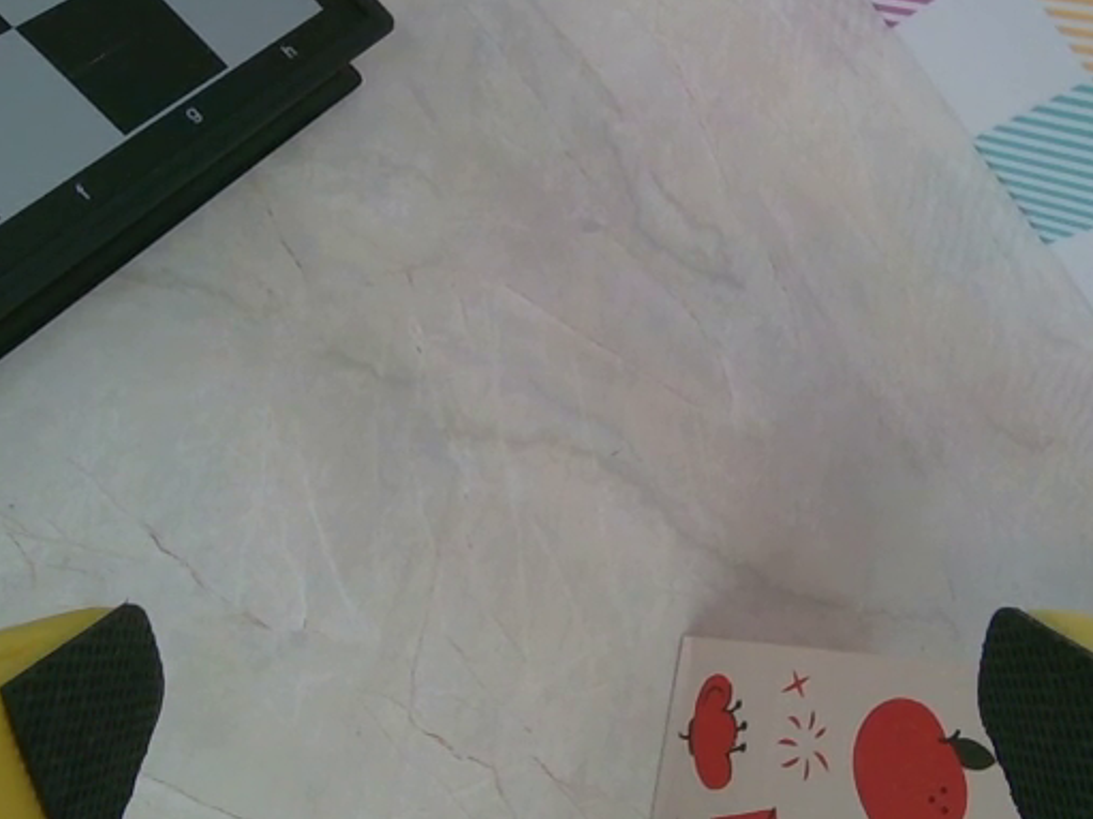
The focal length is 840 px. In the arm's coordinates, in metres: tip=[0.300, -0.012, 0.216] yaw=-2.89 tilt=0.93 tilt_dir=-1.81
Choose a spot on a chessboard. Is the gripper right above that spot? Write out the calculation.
Chessboard: at (65, 80)
Going straight down, the gripper lands at: (218, 636)
Error right in the image ≈ -0.065 m
Error up in the image ≈ 0.147 m
Image right, in the arm's axes = (cos(yaw), sin(yaw)) = (cos(-2.89), sin(-2.89)) = (-0.969, -0.249)
Image up, in the arm's axes = (-sin(yaw), cos(yaw)) = (0.249, -0.969)
Move = error right * image right + error up * image up = -0.065 * (-0.969, -0.249) + 0.147 * (0.249, -0.969) = (0.100, -0.126) m
New position = tip + move = (0.300, -0.012) + (0.100, -0.126) = (0.400, -0.138) m
Length of the move = sqrt(0.100^2 + (-0.126)^2) = 0.161 m
Lined up (within 0.02 m)? 0.161 >= 0.02, so no
